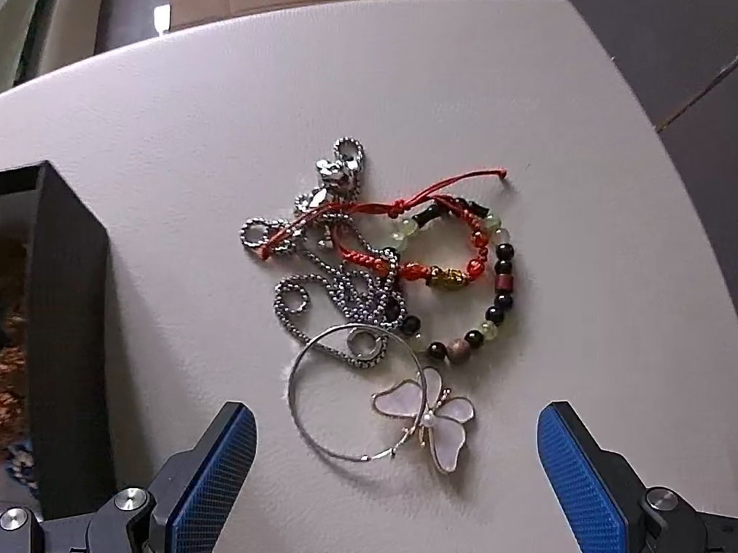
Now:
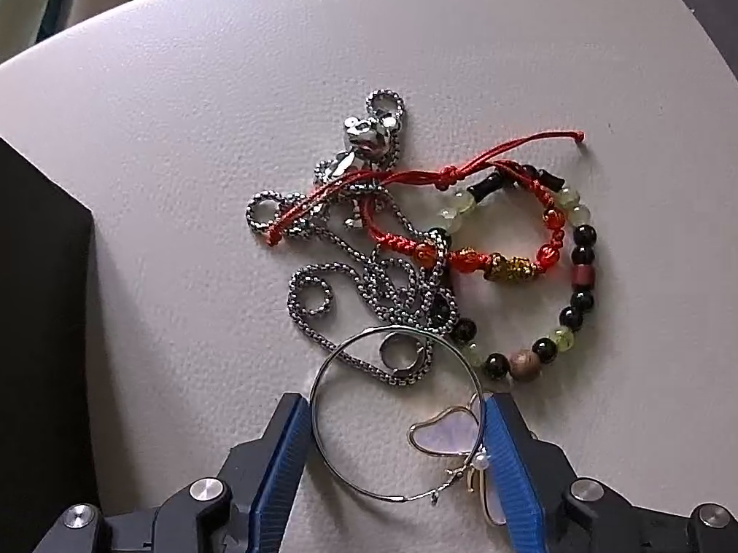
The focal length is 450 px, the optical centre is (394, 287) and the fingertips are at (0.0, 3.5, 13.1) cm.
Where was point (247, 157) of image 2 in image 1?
[238, 189]
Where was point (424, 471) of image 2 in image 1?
[385, 434]
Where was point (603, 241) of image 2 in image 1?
[522, 254]
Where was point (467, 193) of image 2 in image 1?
[412, 220]
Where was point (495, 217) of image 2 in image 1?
[435, 237]
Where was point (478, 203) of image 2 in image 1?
[421, 228]
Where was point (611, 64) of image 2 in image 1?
[537, 108]
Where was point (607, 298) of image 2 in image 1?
[526, 297]
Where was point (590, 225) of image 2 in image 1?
[509, 243]
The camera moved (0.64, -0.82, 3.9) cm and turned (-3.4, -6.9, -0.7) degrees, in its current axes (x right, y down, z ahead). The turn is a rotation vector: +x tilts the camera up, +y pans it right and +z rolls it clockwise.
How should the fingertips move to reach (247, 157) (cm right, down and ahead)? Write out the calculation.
In image 1: (238, 189)
Lens distortion: small
Without the rotation = (238, 189) rotated by (3.4, 6.9, 0.7) degrees = (296, 163)
Disparity in x = 296 − 247 = 49 px
Pixels from centre = 296 − 394 = -98 px
Depth = (focal length × move right − pixels from centre × move ahead) ÷ disparity = (450 × 0.64 − (-98) × 3.9) ÷ 49 = (288 − (-382.2)) ÷ 49 = 670.2 ÷ 49 = 13.7 cm
Right of the camera ≈ -4.8 cm
Down from the camera ≈ -4.2 cm
From the fingertips = (right, down, depth) − fingertips = (-4.8, -4.2, 13.7) − (0.0, 3.5, 13.1) = (-4.8, -7.7, 0.6) cm
Would the fingertips close on that exact spot? no
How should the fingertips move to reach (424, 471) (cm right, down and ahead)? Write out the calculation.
In image 1: (385, 434)
Lens distortion: small
Without the rotation = (385, 434) rotated by (3.4, 6.9, 0.7) degrees = (437, 406)
Disparity in y = 406 − 471 = -65 px
Pixels from centre = 406 − 287 = 119 px
Depth = (focal length × move down − pixels from centre × move ahead) ÷ disparity = (450 × (-0.82) − 119 × 3.9) ÷ (-65) = (-369 − 464.1) ÷ (-65) = -833.1 ÷ (-65) = 12.8 cm
Right of the camera ≈ 0.9 cm
Down from the camera ≈ 5.6 cm
From the fingertips = (right, down, depth) − fingertips = (0.9, 5.6, 12.8) − (0.0, 3.5, 13.1) = (0.9, 2.1, -0.3) cm
Would the fingertips close on that exact spot? no
